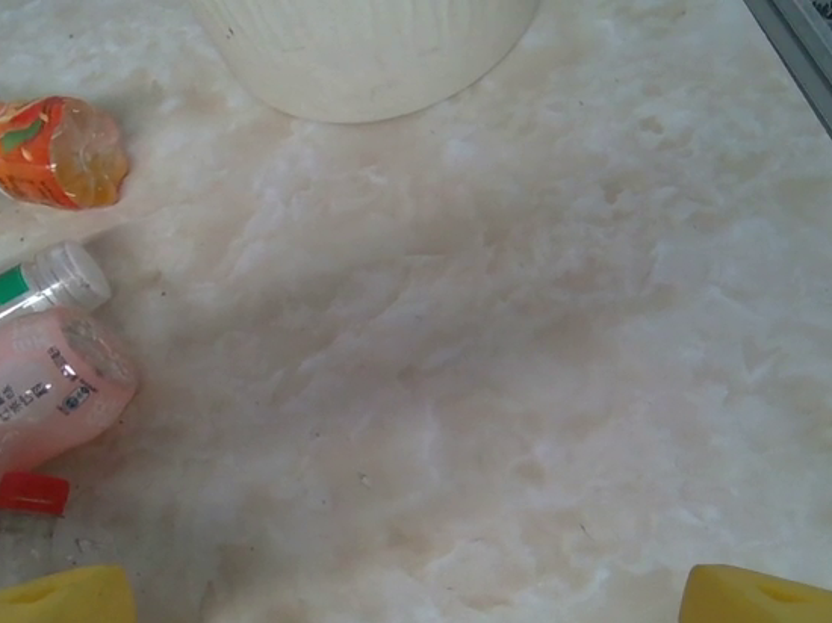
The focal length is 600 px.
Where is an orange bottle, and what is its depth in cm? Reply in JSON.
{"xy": [11, 148], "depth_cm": 32.8}
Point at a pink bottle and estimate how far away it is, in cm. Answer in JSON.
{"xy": [26, 392], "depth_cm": 27.5}
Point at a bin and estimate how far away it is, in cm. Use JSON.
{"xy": [357, 53], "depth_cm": 30.7}
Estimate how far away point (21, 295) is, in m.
0.315
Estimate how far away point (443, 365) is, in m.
0.309
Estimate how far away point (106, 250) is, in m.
0.368
